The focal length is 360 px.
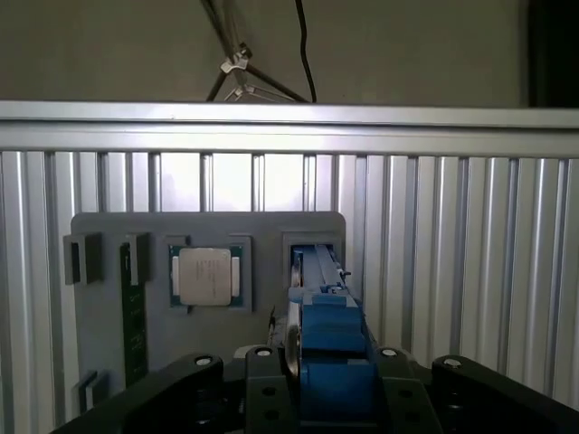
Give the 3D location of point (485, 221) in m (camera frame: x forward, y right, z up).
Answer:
(0.281, 0.155, 0.001)

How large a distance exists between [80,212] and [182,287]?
0.10 metres

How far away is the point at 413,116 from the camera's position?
0.27m

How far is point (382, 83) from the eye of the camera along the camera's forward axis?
107.8 centimetres

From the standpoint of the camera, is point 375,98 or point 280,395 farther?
point 375,98

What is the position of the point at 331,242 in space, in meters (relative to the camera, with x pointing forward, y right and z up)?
(0.262, 0.031, -0.015)

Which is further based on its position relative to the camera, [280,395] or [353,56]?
[353,56]

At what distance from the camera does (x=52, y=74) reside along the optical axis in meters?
1.07

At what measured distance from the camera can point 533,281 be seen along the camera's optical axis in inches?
11.19

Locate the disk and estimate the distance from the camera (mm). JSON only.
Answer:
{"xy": [330, 330], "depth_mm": 120}

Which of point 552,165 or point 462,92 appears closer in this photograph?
point 552,165

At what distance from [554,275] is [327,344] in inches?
10.29

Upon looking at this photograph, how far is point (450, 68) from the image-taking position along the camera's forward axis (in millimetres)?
1079

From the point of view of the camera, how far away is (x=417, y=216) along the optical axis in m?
0.28

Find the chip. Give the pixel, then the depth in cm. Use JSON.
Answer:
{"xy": [206, 276], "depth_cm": 25.5}

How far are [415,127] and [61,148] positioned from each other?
27.0 centimetres

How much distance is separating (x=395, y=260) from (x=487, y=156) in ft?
0.36

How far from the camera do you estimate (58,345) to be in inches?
10.88

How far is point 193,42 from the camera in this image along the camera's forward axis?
42.13 inches
